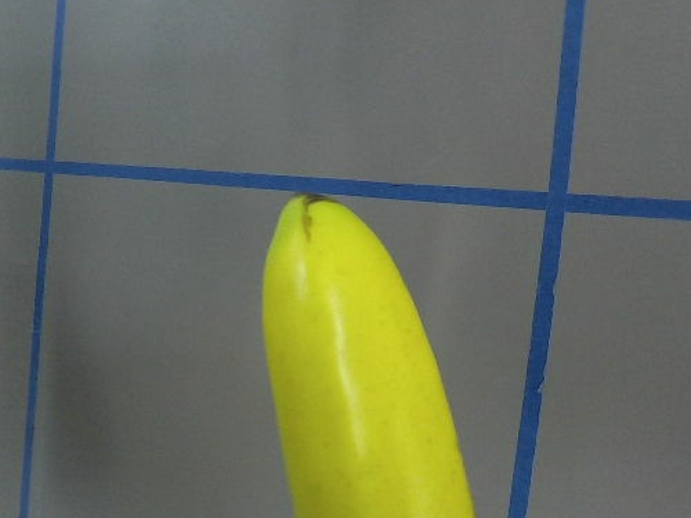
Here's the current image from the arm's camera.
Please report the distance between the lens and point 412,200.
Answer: 38.7 centimetres
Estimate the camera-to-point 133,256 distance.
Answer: 48.5 centimetres
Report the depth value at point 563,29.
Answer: 34.9 centimetres
